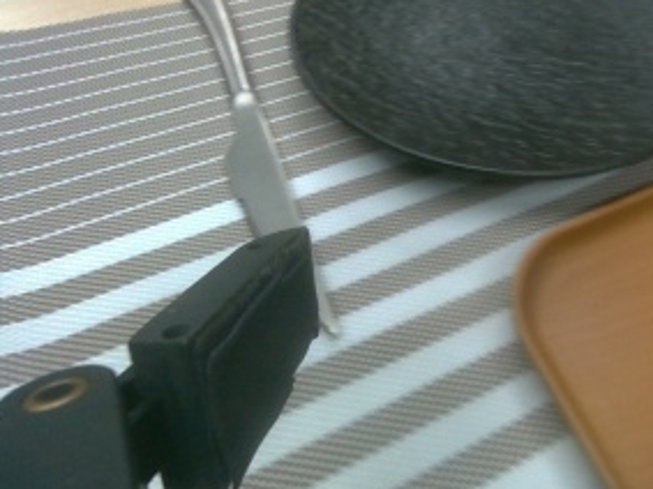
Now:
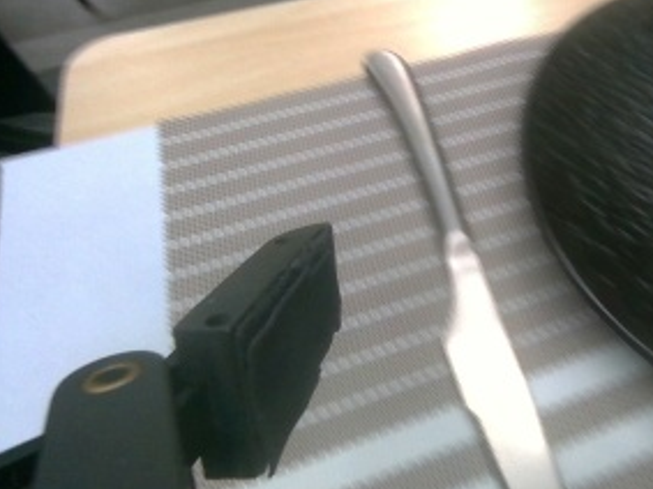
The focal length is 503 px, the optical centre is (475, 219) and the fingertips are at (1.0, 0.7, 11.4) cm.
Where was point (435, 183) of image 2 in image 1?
[231, 64]
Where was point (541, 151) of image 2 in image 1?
[310, 26]
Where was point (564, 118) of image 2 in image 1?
[331, 6]
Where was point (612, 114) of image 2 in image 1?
[375, 6]
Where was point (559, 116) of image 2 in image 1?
[327, 4]
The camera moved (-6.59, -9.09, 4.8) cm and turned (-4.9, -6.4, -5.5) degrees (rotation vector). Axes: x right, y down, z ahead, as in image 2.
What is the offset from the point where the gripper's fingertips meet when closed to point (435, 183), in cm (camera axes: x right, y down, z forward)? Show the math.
Match in image 1: (231, 64)
Lens distortion: small
With the camera's turn undone = (231, 64) rotated by (4.9, 6.4, 5.5) degrees = (308, 4)
Disparity in y = 4 − 183 = -179 px
Pixels from centre = 4 − 219 = -215 px
Depth = (focal length × move down − pixels from centre × move ahead) ÷ disparity = (503 × (-9.09) − (-215) × 4.8) ÷ (-179) = (-4572.27 − (-1032)) ÷ (-179) = -3540.27 ÷ (-179) = 19.8 cm
Right of the camera = (x − centre x) × depth ÷ focal length = (435 − 475) × 19.8 ÷ 503 = -1.6 cm
Down from the camera = (y − centre y) × depth ÷ focal length = (183 − 219) × 19.8 ÷ 503 = -1.4 cm
From the fingertips = (right, down, depth) − fingertips = (-1.6, -1.4, 19.8) − (1.0, 0.7, 11.4) = (-2.6, -2.1, 8.4) cm
Between the fingers? no
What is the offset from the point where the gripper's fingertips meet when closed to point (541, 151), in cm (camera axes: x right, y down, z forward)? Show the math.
Match in image 1: (310, 26)
Lens distortion: small
With the camera's turn undone = (310, 26) rotated by (4.9, 6.4, 5.5) degrees = (386, -31)
Disparity in y = -31 − 151 = -182 px
Pixels from centre = -31 − 219 = -250 px
Depth = (focal length × move down − pixels from centre × move ahead) ÷ disparity = (503 × (-9.09) − (-250) × 4.8) ÷ (-182) = (-4572.27 − (-1200)) ÷ (-182) = -3372.27 ÷ (-182) = 18.5 cm
Right of the camera = (x − centre x) × depth ÷ focal length = (541 − 475) × 18.5 ÷ 503 = 2.4 cm
Down from the camera = (y − centre y) × depth ÷ focal length = (151 − 219) × 18.5 ÷ 503 = -2.5 cm
From the fingertips = (right, down, depth) − fingertips = (2.4, -2.5, 18.5) − (1.0, 0.7, 11.4) = (1.4, -3.2, 7.1) cm
Between the fingers? no
